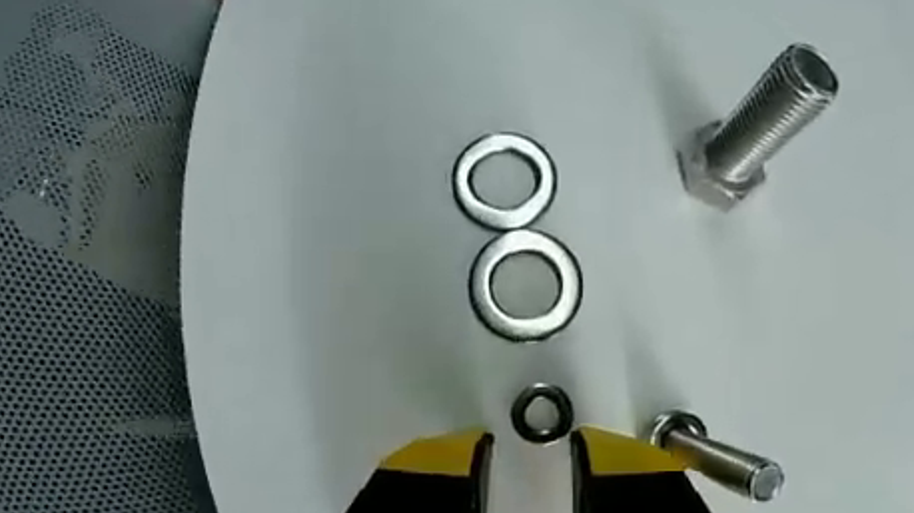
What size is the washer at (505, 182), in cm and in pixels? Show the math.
Actual size ≈ 3.4 cm
Edges: (454, 182), (555, 182)
Apparent size = 555 - 454 = 101 px
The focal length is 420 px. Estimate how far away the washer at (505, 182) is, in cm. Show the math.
Depth = focal length * actual size / apparent size = 420 * 3.4 / 101 = 14.1 cm
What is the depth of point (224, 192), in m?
0.14
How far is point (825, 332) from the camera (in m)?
0.13
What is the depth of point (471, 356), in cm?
12.7
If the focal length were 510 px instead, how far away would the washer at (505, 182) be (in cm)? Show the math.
Depth = focal length * actual size / apparent size = 510 * 3.4 / 101 = 17.2 cm
